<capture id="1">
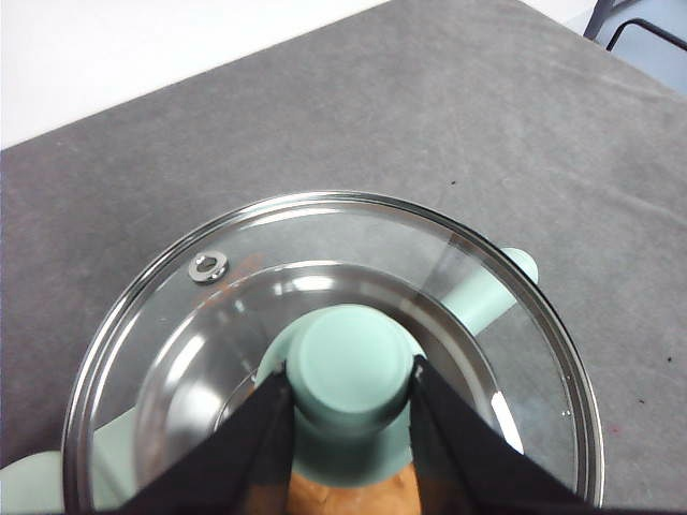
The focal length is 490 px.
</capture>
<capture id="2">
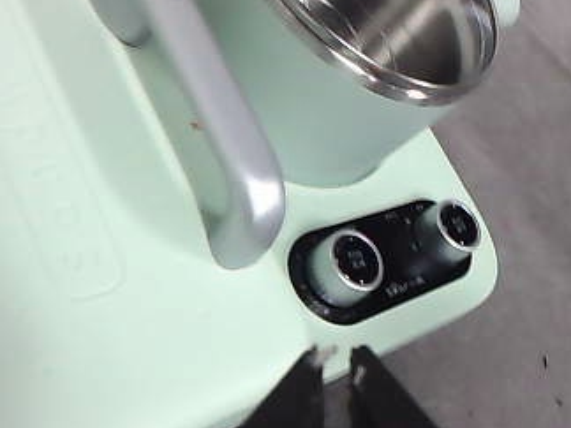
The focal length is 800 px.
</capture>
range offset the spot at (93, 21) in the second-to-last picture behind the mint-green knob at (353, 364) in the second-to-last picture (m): 0.324
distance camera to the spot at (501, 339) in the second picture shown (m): 0.517
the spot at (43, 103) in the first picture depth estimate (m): 0.452
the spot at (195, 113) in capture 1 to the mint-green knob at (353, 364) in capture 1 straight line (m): 0.460
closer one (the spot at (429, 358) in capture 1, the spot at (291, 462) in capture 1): spot at (291, 462) in capture 1
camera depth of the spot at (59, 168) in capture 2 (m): 0.301
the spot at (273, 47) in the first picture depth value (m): 0.583
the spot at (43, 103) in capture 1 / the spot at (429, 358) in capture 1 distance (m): 0.455
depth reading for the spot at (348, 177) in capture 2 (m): 0.414
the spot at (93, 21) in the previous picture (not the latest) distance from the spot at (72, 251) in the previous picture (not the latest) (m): 0.207
